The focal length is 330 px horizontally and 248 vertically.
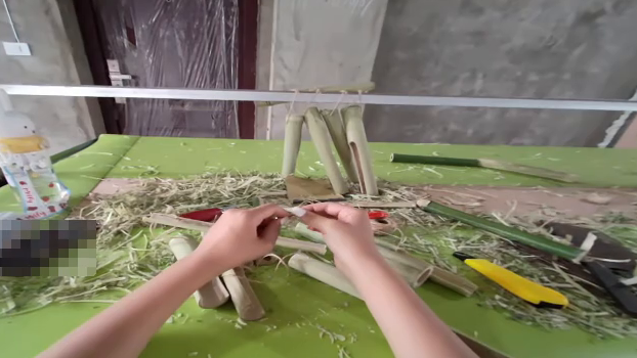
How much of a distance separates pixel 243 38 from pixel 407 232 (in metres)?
1.85

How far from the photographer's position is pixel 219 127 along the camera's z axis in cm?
215.8

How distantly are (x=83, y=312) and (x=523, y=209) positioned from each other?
2.783ft

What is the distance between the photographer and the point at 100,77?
1832 mm

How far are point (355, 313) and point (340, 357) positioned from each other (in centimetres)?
7.1

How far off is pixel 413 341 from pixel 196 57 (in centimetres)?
217.6

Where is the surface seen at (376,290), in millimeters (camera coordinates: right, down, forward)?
(54, 139, 305)

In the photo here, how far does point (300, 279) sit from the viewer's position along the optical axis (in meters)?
0.40

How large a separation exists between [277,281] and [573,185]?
0.99 metres

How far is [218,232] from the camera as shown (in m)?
0.31

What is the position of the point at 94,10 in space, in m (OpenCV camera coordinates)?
(-1.156, -1.155, 1.662)

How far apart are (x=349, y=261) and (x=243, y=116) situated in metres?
1.87

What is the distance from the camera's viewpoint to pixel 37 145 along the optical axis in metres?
0.50

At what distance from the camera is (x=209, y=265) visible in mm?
291

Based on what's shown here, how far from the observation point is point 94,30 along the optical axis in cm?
169.2

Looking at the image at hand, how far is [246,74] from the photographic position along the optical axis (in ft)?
6.53

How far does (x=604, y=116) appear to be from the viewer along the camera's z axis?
317.4 cm

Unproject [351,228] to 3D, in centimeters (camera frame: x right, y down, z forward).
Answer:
(3.2, 6.8, 33.6)
